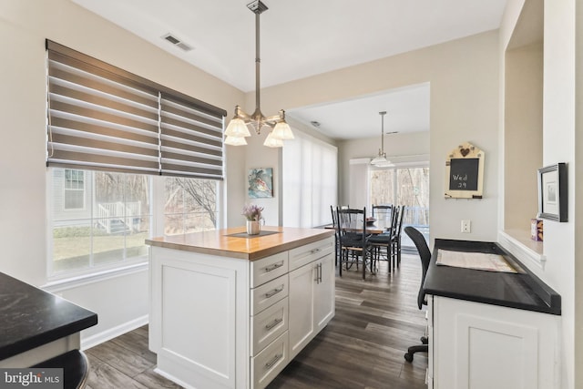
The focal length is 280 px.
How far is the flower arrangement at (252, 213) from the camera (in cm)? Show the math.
Edge pixels: (243, 210), (263, 210)
Physical size ≈ 17.5 cm
Size in the image = 263 − 243 = 20 px
Distance = focal length × physical size ÷ size in the image = 280 × 17.5 ÷ 20 = 245.0 cm
